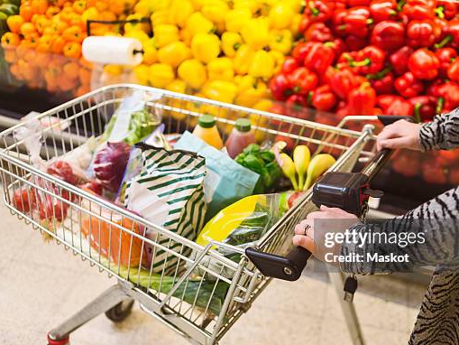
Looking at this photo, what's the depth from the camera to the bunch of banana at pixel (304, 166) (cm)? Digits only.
199.8

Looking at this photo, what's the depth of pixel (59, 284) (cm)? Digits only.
264.3

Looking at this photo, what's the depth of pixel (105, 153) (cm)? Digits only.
196.0

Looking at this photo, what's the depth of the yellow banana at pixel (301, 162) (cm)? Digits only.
199.5

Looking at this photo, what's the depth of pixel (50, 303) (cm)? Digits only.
255.8

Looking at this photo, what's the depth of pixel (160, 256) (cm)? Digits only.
176.6

